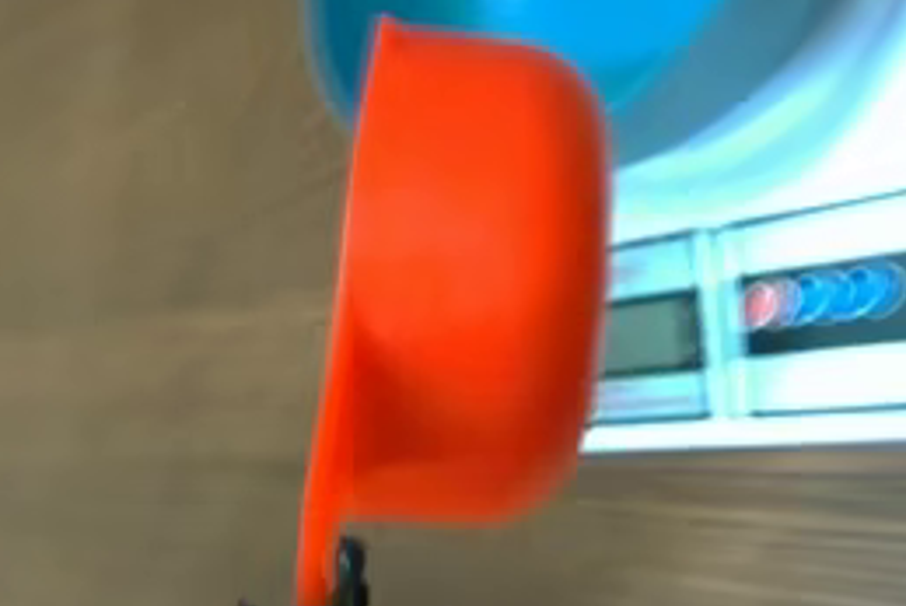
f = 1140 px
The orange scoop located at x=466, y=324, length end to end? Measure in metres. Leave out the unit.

0.05

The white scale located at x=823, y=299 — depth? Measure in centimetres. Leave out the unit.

30

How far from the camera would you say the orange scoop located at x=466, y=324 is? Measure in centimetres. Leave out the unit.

10

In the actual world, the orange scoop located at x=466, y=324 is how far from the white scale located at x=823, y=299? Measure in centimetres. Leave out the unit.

23

